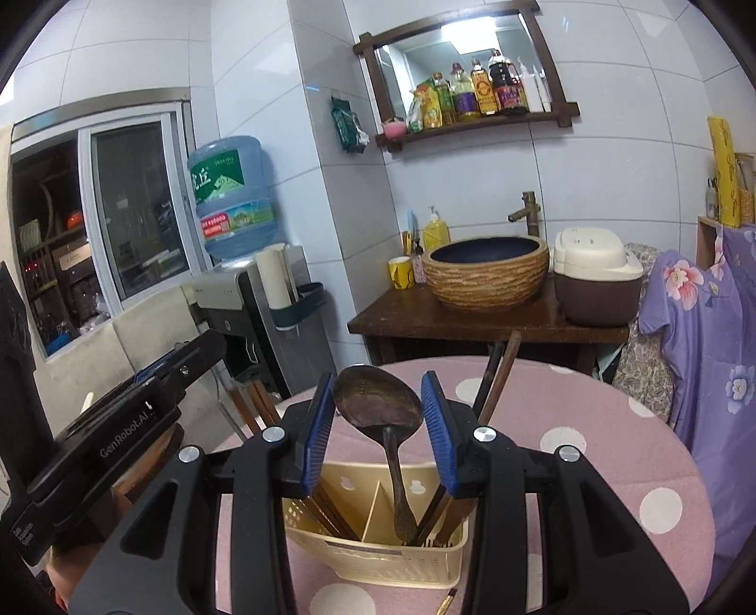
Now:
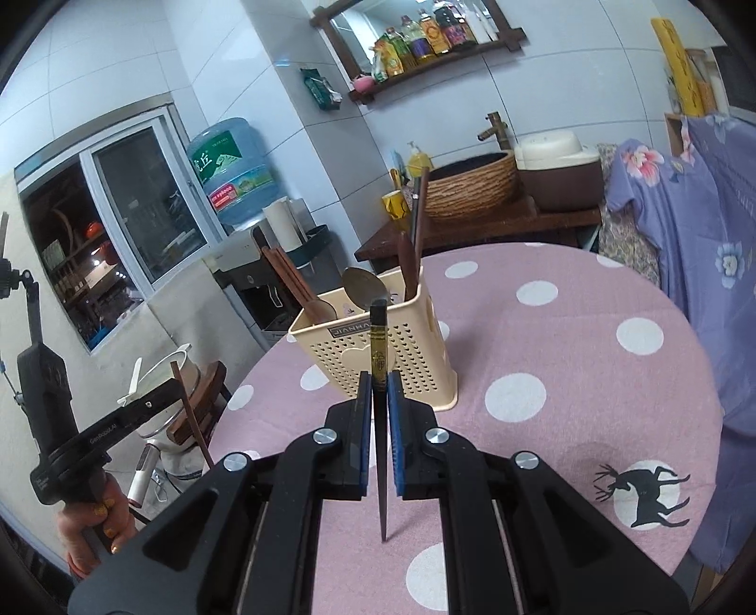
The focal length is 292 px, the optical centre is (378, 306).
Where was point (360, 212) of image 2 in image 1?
[362, 276]
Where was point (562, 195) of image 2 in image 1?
[596, 309]
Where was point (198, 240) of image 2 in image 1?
[181, 263]
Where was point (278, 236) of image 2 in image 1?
[266, 288]
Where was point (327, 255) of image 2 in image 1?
[317, 319]
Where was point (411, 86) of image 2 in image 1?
[445, 143]
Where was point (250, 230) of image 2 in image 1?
[236, 273]
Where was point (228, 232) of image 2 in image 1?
[214, 262]
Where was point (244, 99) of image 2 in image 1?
[262, 117]
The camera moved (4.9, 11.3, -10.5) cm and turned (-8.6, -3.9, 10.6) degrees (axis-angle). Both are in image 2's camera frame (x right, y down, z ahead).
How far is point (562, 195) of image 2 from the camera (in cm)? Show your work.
In image 1: (596, 309)
Lens distortion: too large to triangulate
Depth by eye ≈ 56.2 cm
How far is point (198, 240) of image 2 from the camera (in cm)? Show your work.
In image 1: (181, 263)
Lens distortion: too large to triangulate
Depth by eye ≈ 105.1 cm
